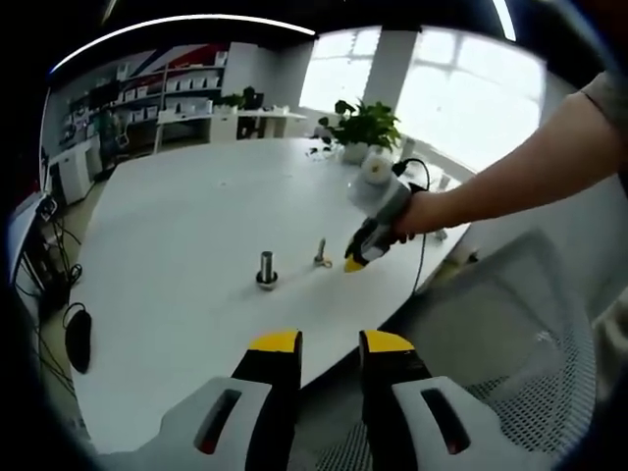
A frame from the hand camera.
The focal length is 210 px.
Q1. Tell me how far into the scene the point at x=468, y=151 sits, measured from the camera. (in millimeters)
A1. Estimated at 1949 millimeters.

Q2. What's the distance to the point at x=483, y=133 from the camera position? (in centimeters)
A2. I'd estimate 171.5 centimeters.

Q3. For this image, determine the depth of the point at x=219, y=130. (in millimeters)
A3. The camera is 2385 millimeters from the point at x=219, y=130.

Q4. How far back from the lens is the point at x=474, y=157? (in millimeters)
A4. 1918 millimeters, roughly.

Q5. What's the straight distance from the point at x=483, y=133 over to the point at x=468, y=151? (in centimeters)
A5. That's roughly 32.1 centimeters.

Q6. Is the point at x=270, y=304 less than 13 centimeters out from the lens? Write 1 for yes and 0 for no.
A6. 0

